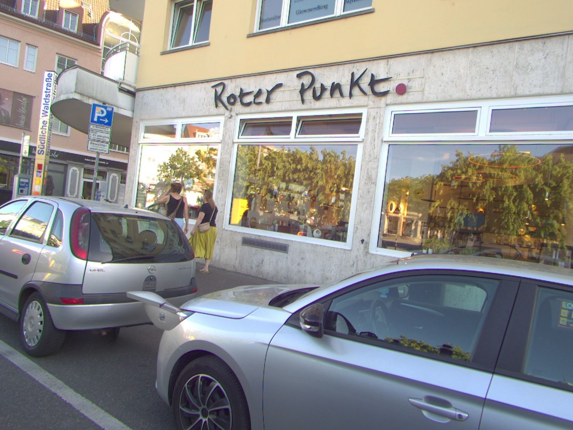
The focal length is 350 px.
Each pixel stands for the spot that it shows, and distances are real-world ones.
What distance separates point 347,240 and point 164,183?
6.58 metres

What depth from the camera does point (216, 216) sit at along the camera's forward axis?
25.1 ft

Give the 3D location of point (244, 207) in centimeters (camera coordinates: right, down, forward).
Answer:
(-101, -17, 881)

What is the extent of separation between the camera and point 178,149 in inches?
455

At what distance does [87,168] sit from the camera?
2556 centimetres

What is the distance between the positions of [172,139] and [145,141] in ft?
3.68

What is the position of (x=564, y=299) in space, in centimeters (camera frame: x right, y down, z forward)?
(123, 36, 148)

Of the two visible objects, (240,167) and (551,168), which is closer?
(240,167)

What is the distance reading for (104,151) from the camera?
786 centimetres

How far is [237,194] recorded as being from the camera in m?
8.56

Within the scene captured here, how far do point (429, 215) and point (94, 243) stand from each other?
998 centimetres

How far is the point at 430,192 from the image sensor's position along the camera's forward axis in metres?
10.9

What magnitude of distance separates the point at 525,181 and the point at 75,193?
26.3 metres

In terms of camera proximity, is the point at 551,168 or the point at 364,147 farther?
the point at 551,168

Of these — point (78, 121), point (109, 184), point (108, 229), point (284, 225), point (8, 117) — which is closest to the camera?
point (108, 229)

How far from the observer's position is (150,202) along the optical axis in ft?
33.1

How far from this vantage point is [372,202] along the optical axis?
6.35 m

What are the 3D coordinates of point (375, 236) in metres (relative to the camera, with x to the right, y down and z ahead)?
(1.62, 0.38, 6.33)

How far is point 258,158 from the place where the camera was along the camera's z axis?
57.4ft

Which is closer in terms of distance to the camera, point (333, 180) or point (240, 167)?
point (240, 167)

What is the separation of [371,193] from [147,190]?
708 cm

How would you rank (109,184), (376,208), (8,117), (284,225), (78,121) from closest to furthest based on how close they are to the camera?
(376,208) → (284,225) → (78,121) → (8,117) → (109,184)

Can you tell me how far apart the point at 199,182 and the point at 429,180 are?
9.52m
